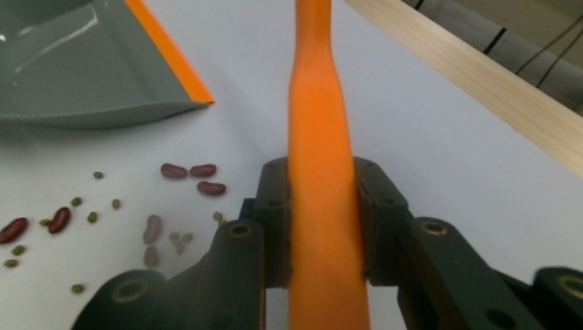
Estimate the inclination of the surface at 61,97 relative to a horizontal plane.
3°
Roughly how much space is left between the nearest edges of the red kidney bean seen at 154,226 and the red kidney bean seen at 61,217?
0.042 meters
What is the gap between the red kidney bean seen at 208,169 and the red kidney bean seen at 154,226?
0.032 meters
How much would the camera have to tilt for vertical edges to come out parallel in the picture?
56°
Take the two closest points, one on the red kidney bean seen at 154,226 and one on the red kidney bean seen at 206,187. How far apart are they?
0.027 meters
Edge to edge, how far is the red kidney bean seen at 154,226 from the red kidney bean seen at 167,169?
0.027 meters
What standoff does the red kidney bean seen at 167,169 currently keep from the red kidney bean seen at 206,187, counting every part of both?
0.011 meters
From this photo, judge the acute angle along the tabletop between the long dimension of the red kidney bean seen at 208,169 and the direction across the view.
2°
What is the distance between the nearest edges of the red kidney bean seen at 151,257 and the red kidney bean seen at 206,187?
0.039 meters
